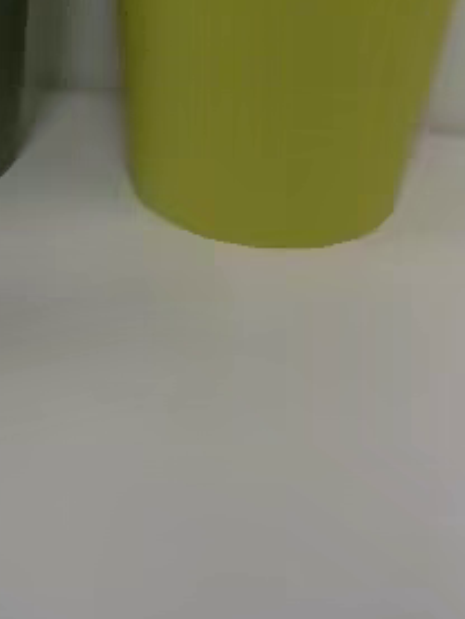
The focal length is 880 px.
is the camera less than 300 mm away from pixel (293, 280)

no

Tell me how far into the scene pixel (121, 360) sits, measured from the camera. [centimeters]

Maybe 37.6 cm.

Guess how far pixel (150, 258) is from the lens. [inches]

It's 17.4 in away.

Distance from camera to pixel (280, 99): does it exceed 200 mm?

yes

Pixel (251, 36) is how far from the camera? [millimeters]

Around 385 mm.

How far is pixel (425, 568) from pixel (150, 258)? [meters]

Roughly 0.204 m.

